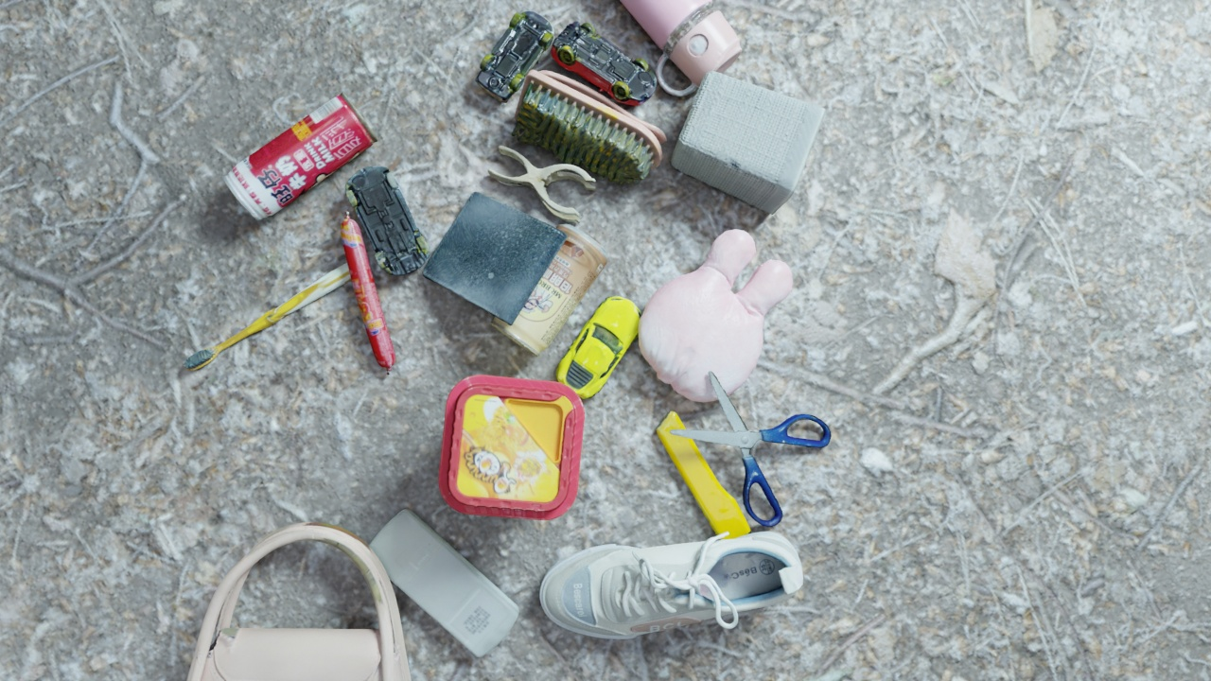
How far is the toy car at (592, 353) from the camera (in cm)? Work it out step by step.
Edge pixels: (631, 301), (571, 388)
True size ≈ 10.0 cm
Size in the image = √((631 - 571)² + (388 - 301)²) = 106 px
Focal length ≈ 870 px
Distance = focal length × true size / size in the image = 870 × 10.0 / 106 = 82.1 cm
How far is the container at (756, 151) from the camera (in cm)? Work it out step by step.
Edge pixels: (687, 115), (805, 165)
True size ≈ 12.0 cm
Size in the image = √((805 - 687)² + (165 - 115)²) = 128 px
Distance = focal length × true size / size in the image = 870 × 12.0 / 128 = 81.6 cm
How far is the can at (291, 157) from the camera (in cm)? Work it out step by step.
Edge pixels: (237, 201), (360, 116)
True size ≈ 13.7 cm
Size in the image = √((360 - 237)² + (201 - 116)²) = 150 px
Distance = focal length × true size / size in the image = 870 × 13.7 / 150 = 79.5 cm
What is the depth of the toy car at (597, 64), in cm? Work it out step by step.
Edge pixels: (559, 34), (652, 96)
True size ≈ 10.7 cm
Size in the image = √((652 - 559)² + (96 - 34)²) = 112 px
Distance = focal length × true size / size in the image = 870 × 10.7 / 112 = 83.1 cm
